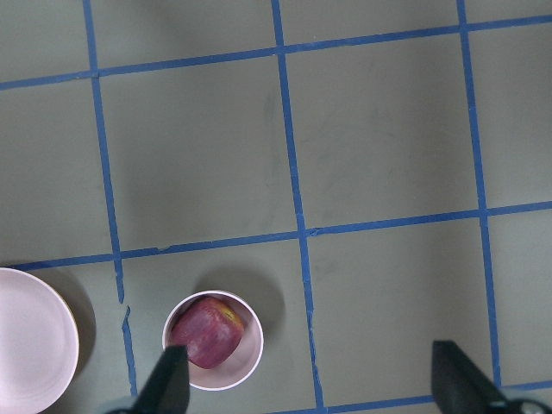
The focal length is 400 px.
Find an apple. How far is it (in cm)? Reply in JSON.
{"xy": [210, 328], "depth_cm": 47.8}
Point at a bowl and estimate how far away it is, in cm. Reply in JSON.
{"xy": [222, 377], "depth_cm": 50.2}
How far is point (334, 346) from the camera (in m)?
0.529
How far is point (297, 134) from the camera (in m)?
0.516
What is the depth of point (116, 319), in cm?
53.1
